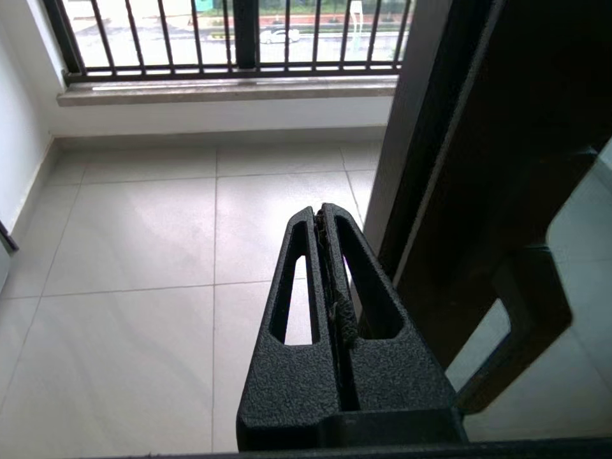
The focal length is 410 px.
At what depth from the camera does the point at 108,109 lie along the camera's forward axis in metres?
1.713

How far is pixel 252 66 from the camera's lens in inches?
70.72

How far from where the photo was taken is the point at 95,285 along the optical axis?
1.331 m

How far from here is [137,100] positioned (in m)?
1.732

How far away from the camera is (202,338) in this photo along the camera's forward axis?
124.2 cm

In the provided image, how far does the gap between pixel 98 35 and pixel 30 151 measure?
554 millimetres

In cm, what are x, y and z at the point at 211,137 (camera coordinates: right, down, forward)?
(-43.6, -42.0, 185.7)

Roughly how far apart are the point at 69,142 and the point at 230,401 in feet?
4.470

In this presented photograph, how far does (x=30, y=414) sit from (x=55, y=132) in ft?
3.897

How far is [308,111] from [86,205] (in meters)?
1.020

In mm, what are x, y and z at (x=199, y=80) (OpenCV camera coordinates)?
(-473, -654, 1780)

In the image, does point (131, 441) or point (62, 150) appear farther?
point (62, 150)

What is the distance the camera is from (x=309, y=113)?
1869 millimetres

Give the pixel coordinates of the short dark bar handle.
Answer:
(533,306)

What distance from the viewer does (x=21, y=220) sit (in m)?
1.460

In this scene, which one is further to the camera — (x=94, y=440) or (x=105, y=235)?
(x=105, y=235)

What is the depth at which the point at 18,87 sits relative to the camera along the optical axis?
1.490 metres
